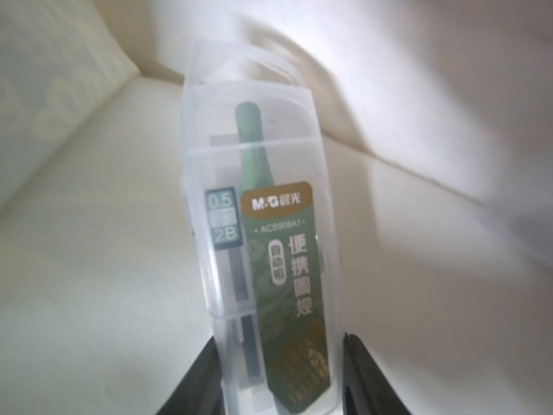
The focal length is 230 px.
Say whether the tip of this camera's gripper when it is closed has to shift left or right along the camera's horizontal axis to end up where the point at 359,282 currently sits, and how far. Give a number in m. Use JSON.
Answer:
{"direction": "right", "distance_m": 0.038}

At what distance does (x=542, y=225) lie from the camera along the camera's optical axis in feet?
0.296

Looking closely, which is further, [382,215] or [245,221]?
[382,215]

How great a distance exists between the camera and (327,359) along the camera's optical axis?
0.259 ft

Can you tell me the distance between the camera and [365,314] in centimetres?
11.1

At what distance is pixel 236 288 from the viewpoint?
75 millimetres

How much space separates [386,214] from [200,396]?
0.095 m

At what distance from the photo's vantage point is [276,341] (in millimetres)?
76

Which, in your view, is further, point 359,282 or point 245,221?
point 359,282

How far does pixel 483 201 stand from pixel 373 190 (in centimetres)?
4.4

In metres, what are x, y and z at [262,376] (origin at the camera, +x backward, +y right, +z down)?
(-0.075, -0.004, 0.051)

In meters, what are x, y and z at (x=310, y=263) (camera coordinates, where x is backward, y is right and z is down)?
(-0.079, 0.012, 0.018)

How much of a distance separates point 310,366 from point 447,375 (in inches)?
2.87

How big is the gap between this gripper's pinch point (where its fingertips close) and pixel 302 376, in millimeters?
18

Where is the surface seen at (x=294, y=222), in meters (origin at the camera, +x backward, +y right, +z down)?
(-0.078, 0.006, 0.005)

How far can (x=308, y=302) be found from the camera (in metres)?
0.078

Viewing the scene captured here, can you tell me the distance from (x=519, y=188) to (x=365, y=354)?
0.288 ft

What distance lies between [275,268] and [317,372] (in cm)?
3.7

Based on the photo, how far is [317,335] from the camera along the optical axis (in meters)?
0.079

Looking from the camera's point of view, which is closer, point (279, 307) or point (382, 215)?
point (279, 307)

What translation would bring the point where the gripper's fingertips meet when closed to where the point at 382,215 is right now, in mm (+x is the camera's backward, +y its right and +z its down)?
(-12, 46, -49)

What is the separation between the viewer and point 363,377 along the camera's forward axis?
0.069m

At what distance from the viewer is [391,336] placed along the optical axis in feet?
0.354
